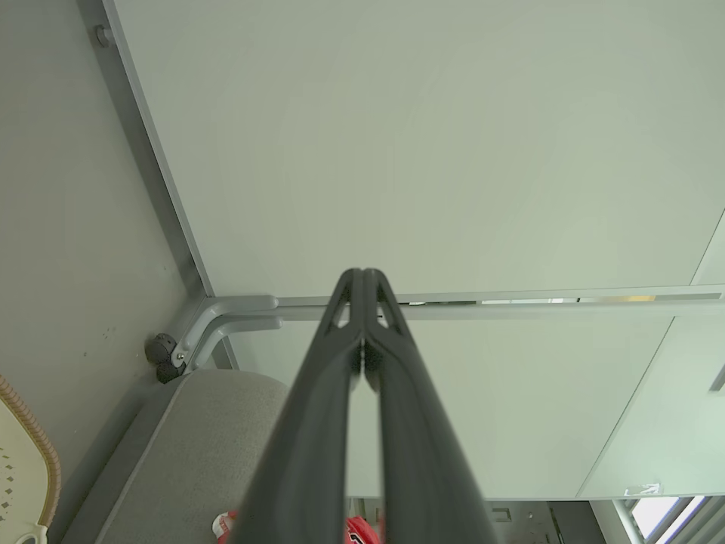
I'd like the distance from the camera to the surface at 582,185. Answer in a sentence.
It's about 57.3cm away.
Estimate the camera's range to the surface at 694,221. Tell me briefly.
Estimated at 59.6cm.
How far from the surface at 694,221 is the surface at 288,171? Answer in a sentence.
It's about 65.9cm.
